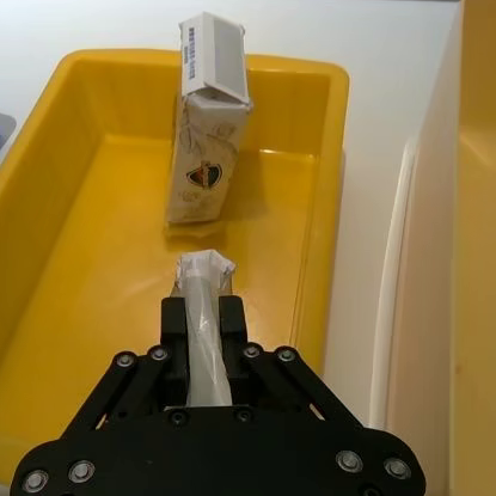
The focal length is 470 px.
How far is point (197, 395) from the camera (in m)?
0.151
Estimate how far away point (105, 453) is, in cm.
10.9
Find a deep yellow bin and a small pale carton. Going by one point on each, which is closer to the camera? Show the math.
Deep yellow bin: pixel (53, 282), depth ≈ 29.4 cm
Small pale carton: pixel (214, 102), depth ≈ 21.8 cm
Comparison: 21.8 < 29.4
Answer: small pale carton
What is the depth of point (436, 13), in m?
0.388
